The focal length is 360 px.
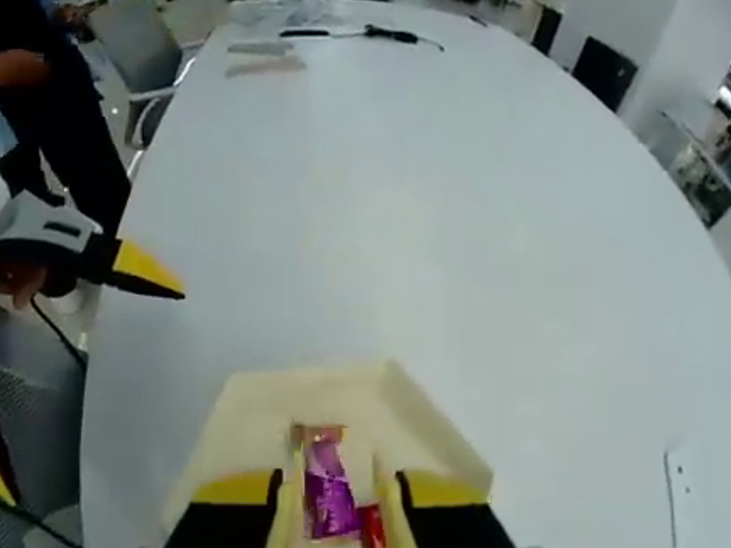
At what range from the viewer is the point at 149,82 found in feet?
3.03

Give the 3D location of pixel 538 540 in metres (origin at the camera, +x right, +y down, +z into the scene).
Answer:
(0.148, 0.209, 0.203)

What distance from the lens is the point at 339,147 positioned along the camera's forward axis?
0.44 meters

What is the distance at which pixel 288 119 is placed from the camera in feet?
1.54

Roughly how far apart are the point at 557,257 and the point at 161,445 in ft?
1.47

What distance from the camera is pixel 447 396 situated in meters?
0.27

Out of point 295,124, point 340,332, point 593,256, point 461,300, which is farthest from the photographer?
point 295,124

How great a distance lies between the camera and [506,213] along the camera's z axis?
0.41 m

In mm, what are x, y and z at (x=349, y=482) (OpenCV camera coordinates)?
(-9, 144, 215)

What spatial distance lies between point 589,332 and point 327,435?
0.981 ft

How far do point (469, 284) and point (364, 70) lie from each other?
1.643ft

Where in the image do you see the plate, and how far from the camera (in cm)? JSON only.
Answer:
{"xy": [247, 425], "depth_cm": 22.1}

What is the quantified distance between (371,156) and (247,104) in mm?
226

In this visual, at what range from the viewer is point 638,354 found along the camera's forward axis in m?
0.33

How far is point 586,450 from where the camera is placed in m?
0.25

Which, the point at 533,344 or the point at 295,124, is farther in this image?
the point at 295,124

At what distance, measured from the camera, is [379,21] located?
2.907 feet

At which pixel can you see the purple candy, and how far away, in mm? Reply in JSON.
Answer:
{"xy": [327, 501], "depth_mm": 187}

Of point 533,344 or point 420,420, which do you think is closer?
point 420,420
